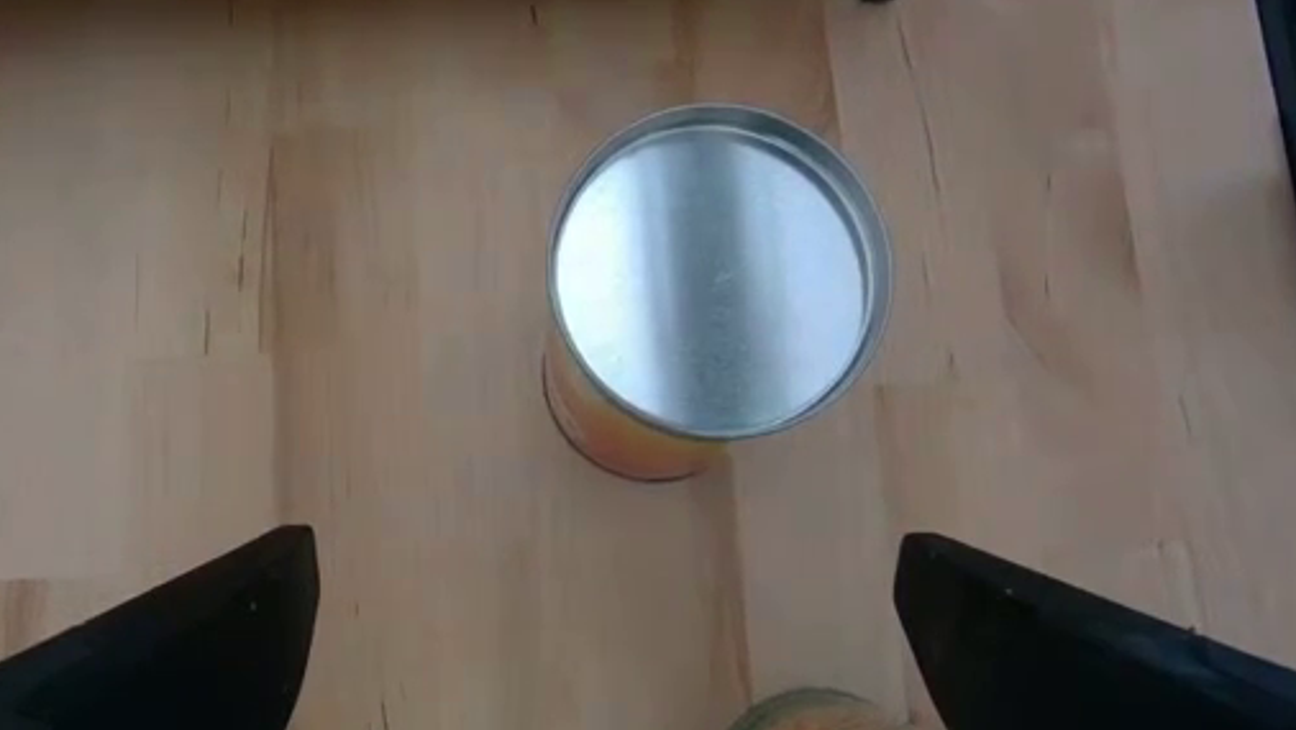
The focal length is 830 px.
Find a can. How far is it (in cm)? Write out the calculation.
Location: (718, 242)
Edge pixels: (551, 293), (890, 293)
Size in pixels = 890 - 551 = 339 px
Physical size ~ 6.7 cm
Distance from the camera = focal length * physical size / size in pixels = 830 * 6.7 / 339 = 16.4 cm
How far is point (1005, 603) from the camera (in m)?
0.09
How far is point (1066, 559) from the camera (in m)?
0.25
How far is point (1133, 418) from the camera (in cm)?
25.8
